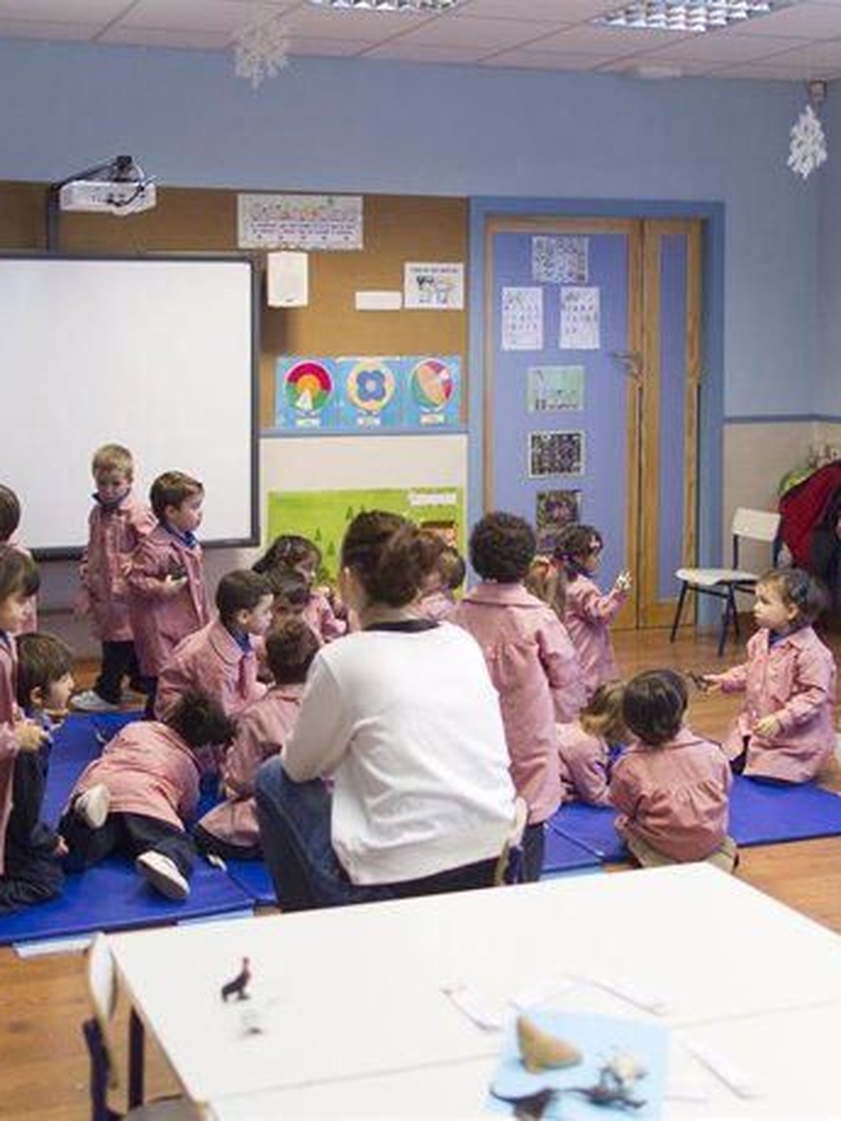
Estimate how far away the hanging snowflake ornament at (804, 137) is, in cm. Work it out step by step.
Edges: (813, 106), (801, 178)
True span ≈ 26.0 cm
Span in pixels = √((813 − 801)² + (178 − 106)²) = 73 px
Focal length ≈ 1870 px
Distance = focal length × true span / span in pixels = 1870 × 26.0 / 73 = 666.0 cm
